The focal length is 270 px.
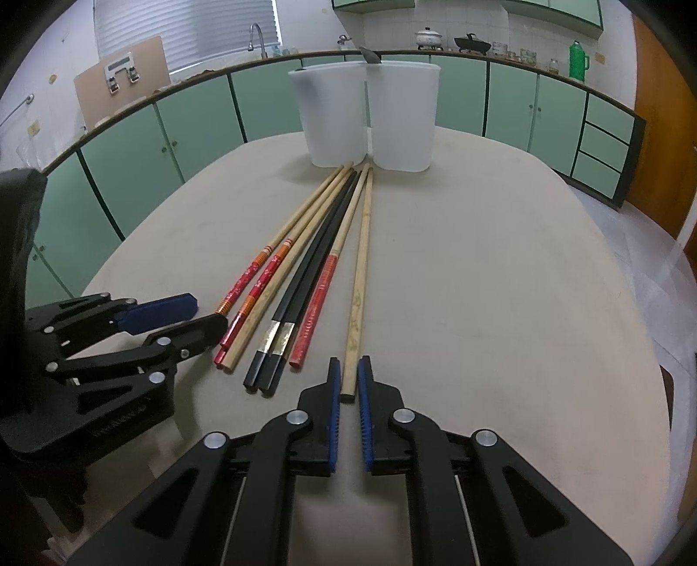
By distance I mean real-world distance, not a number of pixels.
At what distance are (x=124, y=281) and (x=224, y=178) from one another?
0.194m

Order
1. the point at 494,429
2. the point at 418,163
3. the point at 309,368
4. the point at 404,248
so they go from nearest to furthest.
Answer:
the point at 494,429 → the point at 309,368 → the point at 404,248 → the point at 418,163

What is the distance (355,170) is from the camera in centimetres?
26.5

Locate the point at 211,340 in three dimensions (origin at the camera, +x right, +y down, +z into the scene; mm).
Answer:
(-74, 24, 130)

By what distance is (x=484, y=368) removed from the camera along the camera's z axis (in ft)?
0.371

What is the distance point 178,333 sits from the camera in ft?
0.368

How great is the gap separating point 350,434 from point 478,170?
0.961 feet

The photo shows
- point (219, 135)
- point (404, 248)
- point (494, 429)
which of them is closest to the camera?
point (494, 429)

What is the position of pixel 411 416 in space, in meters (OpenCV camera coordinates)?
(0.019, 0.037, 0.075)

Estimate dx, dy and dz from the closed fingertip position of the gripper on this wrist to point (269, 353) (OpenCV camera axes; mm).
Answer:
(-42, -7, 0)

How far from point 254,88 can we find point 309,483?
1673 mm

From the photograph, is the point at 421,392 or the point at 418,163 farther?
the point at 418,163

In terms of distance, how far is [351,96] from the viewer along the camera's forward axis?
203mm

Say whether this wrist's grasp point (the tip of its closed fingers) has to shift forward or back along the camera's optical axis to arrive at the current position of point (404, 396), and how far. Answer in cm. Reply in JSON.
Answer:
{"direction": "back", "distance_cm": 1.9}

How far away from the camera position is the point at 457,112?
1.557 metres

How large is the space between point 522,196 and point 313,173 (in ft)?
0.733

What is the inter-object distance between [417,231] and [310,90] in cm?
17.6

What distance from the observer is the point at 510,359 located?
0.372 feet

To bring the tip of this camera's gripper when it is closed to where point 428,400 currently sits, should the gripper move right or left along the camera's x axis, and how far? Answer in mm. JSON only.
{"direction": "right", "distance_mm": 34}

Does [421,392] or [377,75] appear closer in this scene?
[421,392]

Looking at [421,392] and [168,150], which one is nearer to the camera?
[421,392]

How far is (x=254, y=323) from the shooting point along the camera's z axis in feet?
0.466

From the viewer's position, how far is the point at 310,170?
0.278 metres

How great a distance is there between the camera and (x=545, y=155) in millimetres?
1298

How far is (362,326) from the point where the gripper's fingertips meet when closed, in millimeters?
23

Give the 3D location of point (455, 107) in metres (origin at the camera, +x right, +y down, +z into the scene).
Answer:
(0.809, -1.438, 1.536)
